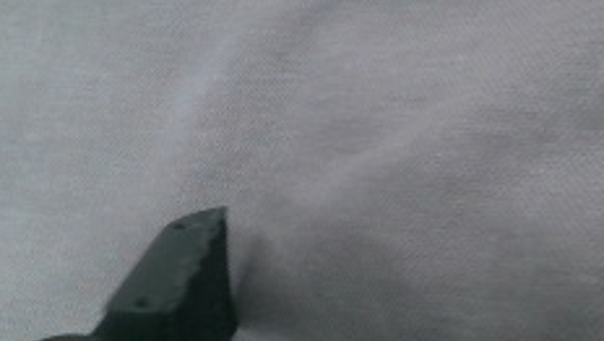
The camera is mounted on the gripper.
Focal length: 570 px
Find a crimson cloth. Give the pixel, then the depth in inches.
I don't see any crimson cloth in this image.
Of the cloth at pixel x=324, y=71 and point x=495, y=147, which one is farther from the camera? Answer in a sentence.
It would be the cloth at pixel x=324, y=71.
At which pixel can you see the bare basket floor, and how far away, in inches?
I don't see the bare basket floor anywhere in the frame.
